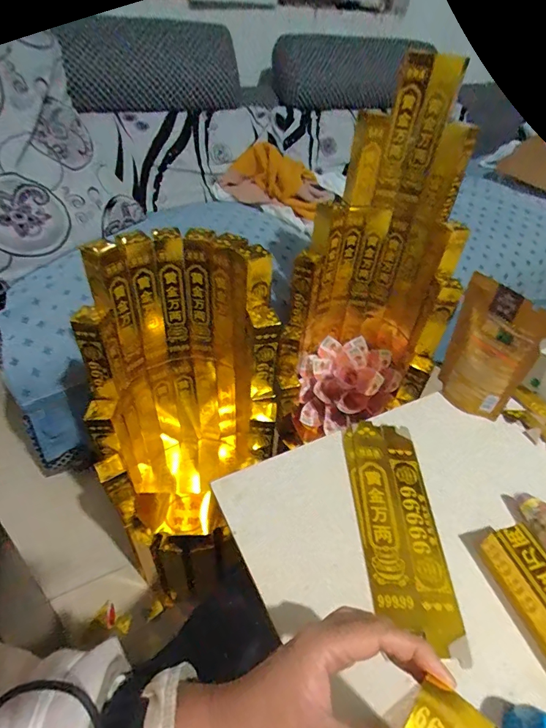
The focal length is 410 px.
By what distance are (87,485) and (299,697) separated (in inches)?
37.77

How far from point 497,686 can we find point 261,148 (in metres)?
1.350

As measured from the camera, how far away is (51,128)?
95.4cm

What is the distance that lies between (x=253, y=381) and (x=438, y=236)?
0.433 m

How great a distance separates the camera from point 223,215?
1.089 metres

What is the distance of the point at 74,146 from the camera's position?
3.169 feet

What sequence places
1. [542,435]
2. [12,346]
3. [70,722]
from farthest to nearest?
[12,346]
[542,435]
[70,722]

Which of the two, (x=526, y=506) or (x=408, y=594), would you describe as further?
(x=526, y=506)

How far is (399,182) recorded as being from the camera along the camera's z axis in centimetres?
73.4

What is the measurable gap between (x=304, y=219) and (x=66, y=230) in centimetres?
65.4

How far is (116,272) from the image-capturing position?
1.941 ft

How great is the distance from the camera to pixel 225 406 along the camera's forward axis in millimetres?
887

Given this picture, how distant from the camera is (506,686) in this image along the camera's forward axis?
1.208 ft

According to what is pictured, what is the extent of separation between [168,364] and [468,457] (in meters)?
0.512

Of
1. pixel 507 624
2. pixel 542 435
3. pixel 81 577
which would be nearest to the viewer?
pixel 507 624

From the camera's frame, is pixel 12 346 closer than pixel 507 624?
No

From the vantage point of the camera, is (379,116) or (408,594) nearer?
(408,594)

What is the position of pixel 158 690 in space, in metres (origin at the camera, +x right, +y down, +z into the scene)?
(-0.076, 0.218, 0.275)

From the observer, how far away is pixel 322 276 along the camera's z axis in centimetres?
81.5

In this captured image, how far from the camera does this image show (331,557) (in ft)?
1.455

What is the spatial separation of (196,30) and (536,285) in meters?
1.329

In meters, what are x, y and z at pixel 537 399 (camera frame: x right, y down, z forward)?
(0.416, 0.056, 0.648)

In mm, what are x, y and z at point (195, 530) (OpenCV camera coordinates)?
(-133, 286, 708)
